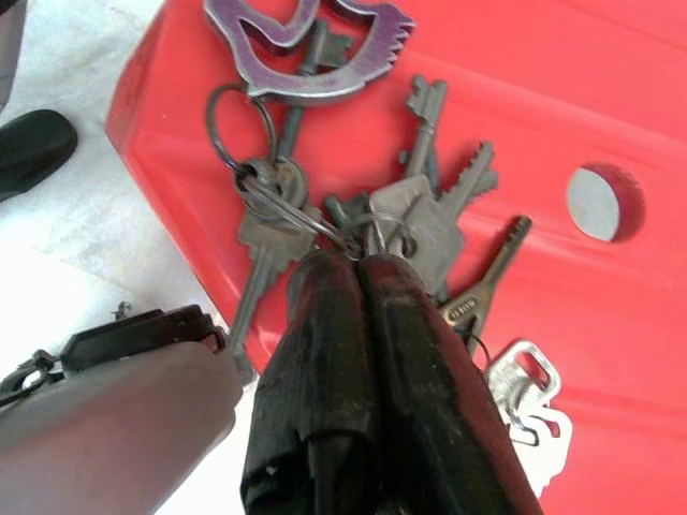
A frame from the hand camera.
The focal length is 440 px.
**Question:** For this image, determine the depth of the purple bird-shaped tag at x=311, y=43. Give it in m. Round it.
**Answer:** 0.12 metres

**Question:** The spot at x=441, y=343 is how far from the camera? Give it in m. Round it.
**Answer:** 0.06 metres

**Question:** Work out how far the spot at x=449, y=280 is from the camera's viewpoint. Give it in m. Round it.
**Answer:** 0.13 metres

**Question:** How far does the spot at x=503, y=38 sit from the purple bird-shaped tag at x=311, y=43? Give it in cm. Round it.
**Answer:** 6 centimetres

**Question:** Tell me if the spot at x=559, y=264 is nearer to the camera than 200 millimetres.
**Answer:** Yes

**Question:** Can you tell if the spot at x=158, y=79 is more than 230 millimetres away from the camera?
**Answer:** No

